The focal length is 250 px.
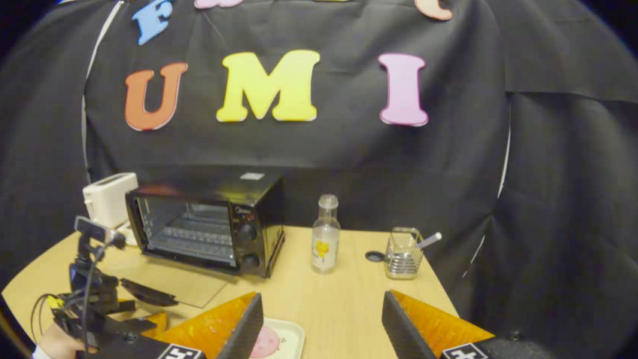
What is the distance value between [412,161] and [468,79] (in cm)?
43.2

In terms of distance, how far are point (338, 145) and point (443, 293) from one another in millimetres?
576

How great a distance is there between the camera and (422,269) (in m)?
0.529

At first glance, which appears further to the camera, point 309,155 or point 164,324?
point 309,155

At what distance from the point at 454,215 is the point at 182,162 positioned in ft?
3.401

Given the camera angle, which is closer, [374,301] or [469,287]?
[374,301]

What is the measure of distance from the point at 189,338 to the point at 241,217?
0.364 m

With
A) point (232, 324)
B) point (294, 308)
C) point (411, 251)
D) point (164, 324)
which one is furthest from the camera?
point (411, 251)

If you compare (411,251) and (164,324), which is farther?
(411,251)

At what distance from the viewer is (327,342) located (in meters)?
0.302

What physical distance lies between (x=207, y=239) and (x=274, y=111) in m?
0.497

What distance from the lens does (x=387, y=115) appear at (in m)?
0.746

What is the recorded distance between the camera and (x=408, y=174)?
771mm

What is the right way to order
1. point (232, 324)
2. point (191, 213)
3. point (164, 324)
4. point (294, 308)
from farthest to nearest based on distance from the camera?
point (191, 213) → point (294, 308) → point (164, 324) → point (232, 324)

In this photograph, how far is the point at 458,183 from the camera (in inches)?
29.85

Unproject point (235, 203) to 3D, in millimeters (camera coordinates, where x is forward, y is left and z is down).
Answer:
(424, 154, 48)

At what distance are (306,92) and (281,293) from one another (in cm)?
67.2

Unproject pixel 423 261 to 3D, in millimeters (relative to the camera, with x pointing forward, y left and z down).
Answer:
(562, -278, 240)

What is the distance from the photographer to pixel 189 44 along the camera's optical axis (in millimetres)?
705

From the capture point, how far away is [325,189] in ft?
2.630

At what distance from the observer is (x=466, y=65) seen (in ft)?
2.231

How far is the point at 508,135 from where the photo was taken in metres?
0.705

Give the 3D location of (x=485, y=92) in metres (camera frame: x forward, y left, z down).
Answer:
(0.687, -0.613, -0.385)
